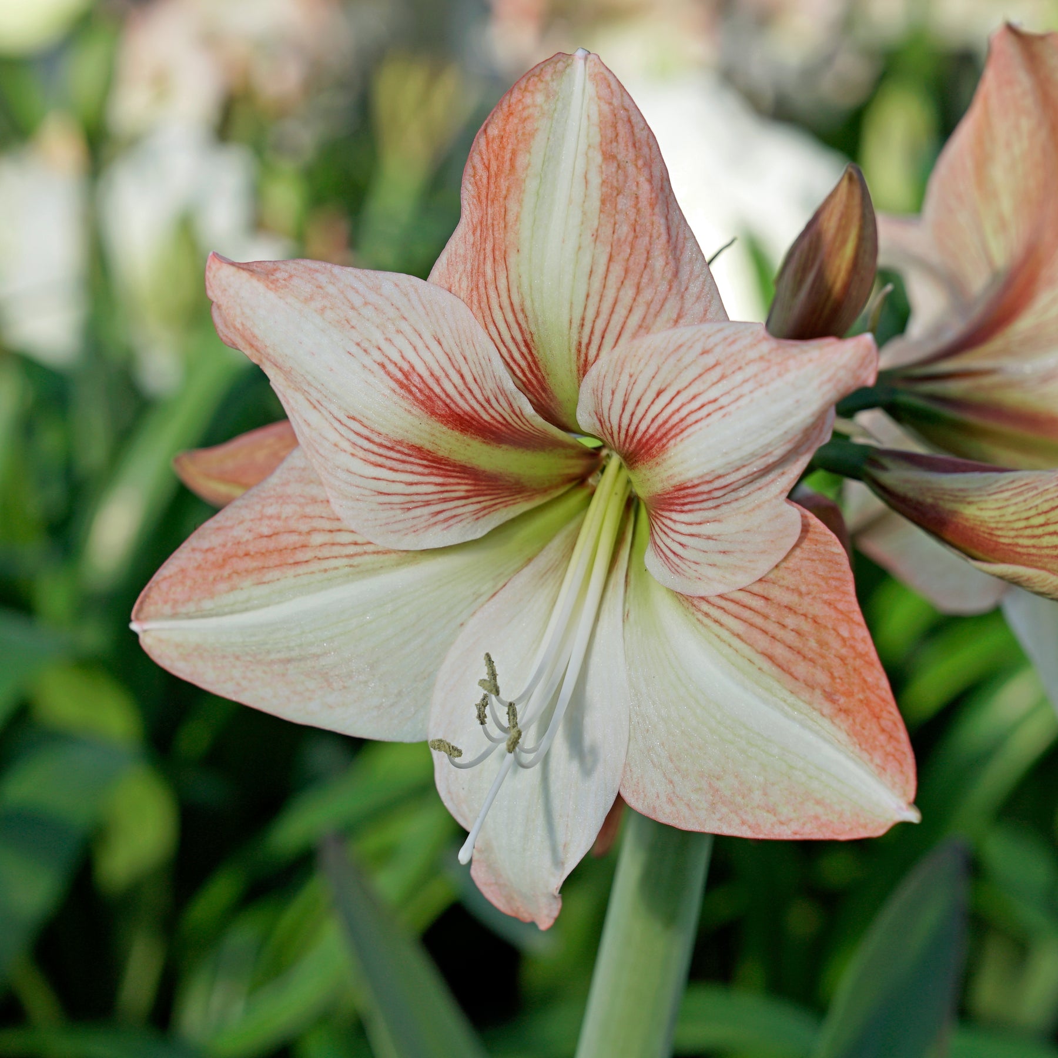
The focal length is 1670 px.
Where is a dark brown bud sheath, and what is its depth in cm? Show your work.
Location: (827, 267)
Edge pixels: (798, 338), (861, 174)
Size in the image = √((861 − 798)² + (338 − 174)²) = 176 px
Real size ≈ 3.5 cm
Depth = focal length × real size ÷ size in the image = 1670 × 3.5 ÷ 176 = 33.2 cm
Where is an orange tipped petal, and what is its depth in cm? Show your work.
Location: (322, 606)
Edge pixels: (132, 625), (583, 508)
Size in the image = √((583 − 132)² + (625 − 508)²) = 466 px
Real size ≈ 9.8 cm
Depth = focal length × real size ÷ size in the image = 1670 × 9.8 ÷ 466 = 35.1 cm
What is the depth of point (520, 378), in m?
0.339
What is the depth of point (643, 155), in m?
0.310
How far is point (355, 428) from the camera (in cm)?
33.4
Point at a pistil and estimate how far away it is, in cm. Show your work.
Location: (550, 650)
Edge pixels: (461, 862), (626, 472)
Size in the image = √((626 − 461)² + (862 − 472)²) = 423 px
Real size ≈ 8.9 cm
Depth = focal length × real size ÷ size in the image = 1670 × 8.9 ÷ 423 = 35.1 cm
